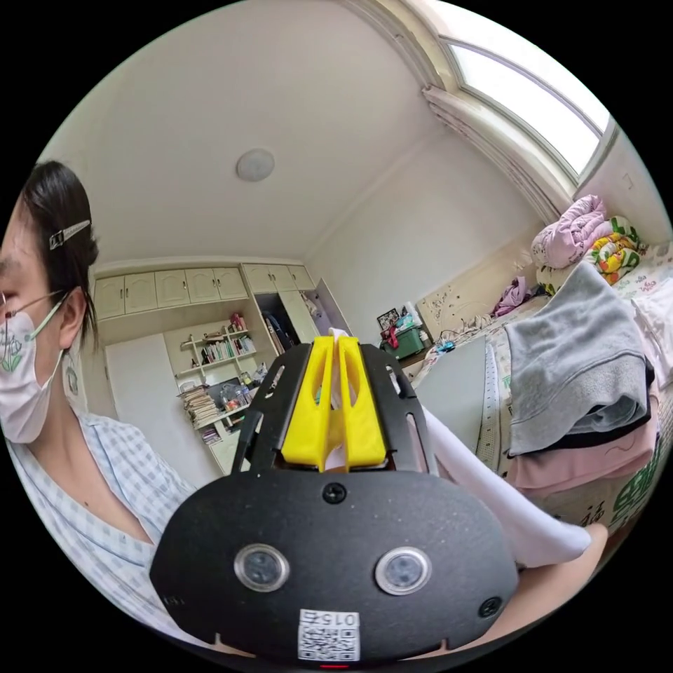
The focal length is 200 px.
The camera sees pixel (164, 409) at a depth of 8 feet.
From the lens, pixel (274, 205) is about 10 feet away.
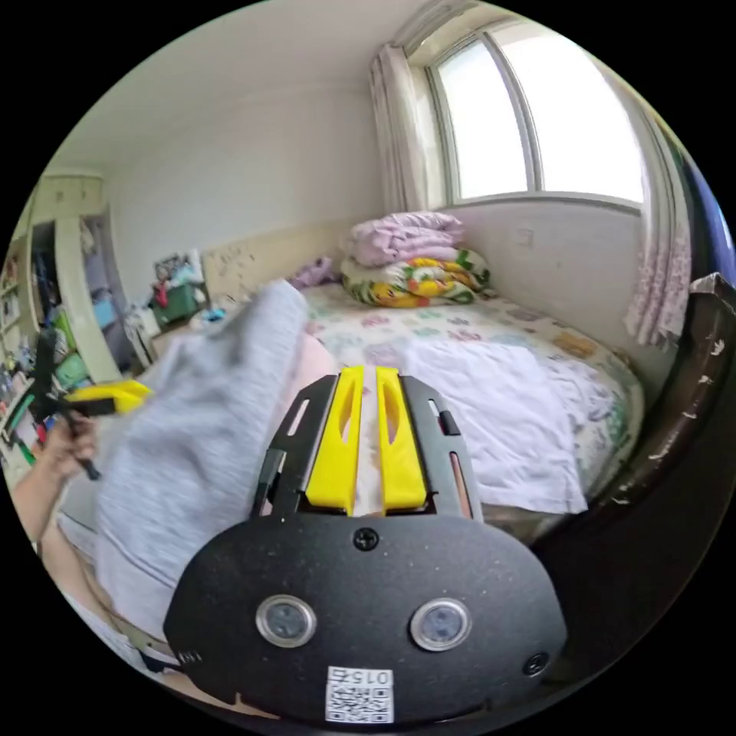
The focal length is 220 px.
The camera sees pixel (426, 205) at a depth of 6 feet.
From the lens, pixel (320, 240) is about 9 feet away.
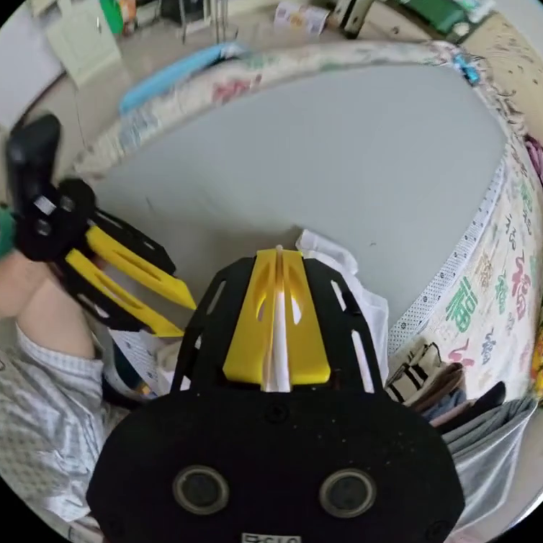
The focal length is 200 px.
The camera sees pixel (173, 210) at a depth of 1 foot.
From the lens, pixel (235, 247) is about 1 foot away.
